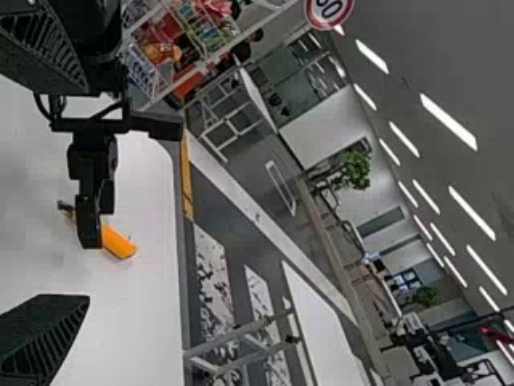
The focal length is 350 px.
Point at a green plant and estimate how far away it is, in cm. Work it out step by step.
Location: (352, 179)
Edges: (350, 186), (352, 151)
Size in pixels = sqrt((352 - 350)**2 + (186 - 151)**2) = 35 px
Physical size ~ 78.3 cm
Depth = focal length * physical size / size in pixels = 350 * 78.3 / 35 = 783.0 cm
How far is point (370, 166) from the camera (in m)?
7.824
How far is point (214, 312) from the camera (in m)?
2.227
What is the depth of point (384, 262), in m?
8.782
